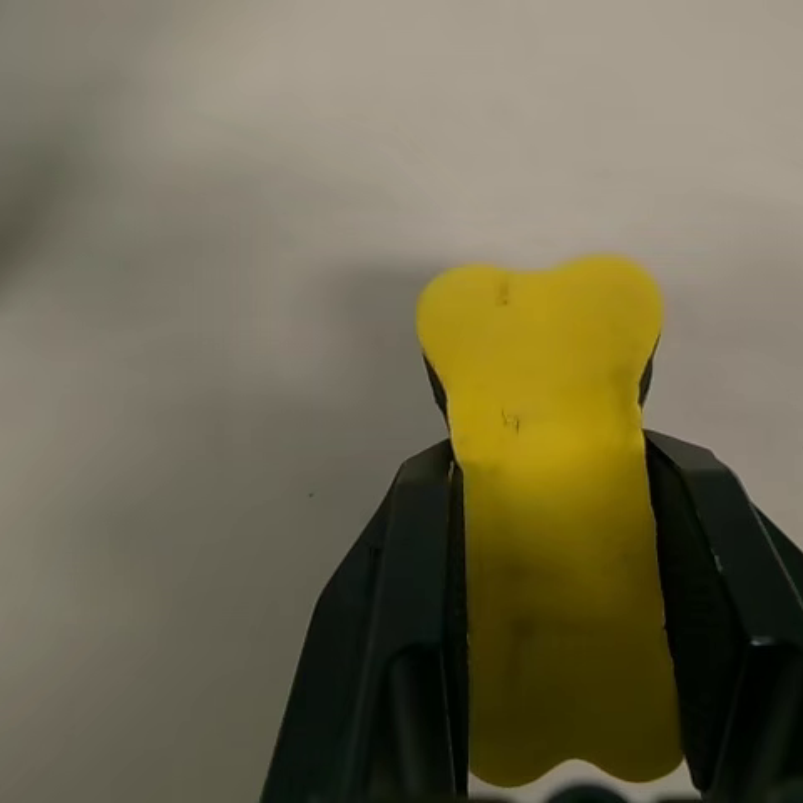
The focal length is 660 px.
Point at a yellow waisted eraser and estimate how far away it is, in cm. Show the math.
Position in the image: (539, 355)
Edge pixels: (536, 272), (560, 762)
Span in the image = sqrt((560 - 536)**2 + (762 - 272)**2) = 491 px
Real span ~ 6.6 cm
Distance = focal length * real span / span in the image = 660 * 6.6 / 491 = 8.9 cm
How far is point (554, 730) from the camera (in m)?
0.08
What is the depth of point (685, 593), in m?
0.07
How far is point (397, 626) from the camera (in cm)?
6.2
